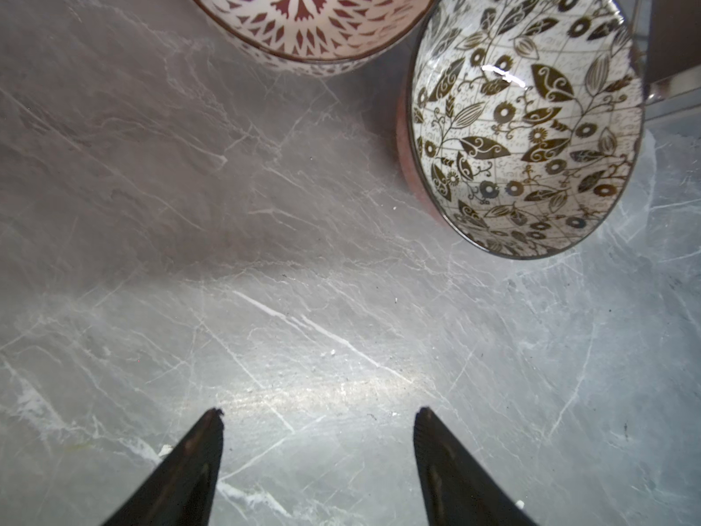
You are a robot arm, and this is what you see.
In the end effector frame, what up/down move lines me up with the white lattice-patterned bowl at (x=310, y=37), in centimetres? 11.3 centimetres up
Which way should the end effector shift to line up with the leaf-patterned bowl at (x=524, y=101), left or right? Right
Determine if the end effector, advanced 9.3 centimetres along its pointing direction, would still be short of the leaf-patterned bowl at (x=524, y=101). (yes/no) Yes
side-to-side offset of the white lattice-patterned bowl at (x=310, y=37) from fingertips
(Unit: centimetres) 0.5 centimetres to the left
For the tool to point directly at the leaf-patterned bowl at (x=524, y=101), does it move up or down in the camera picture? Up
